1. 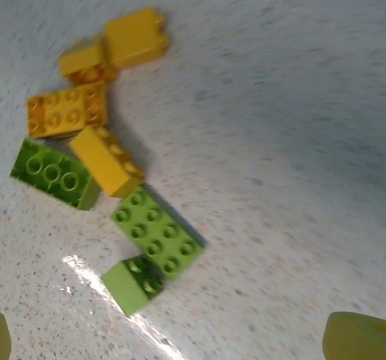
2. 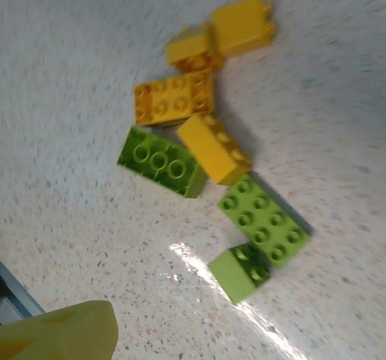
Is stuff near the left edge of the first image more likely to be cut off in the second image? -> No
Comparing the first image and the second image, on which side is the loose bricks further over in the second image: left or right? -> Right
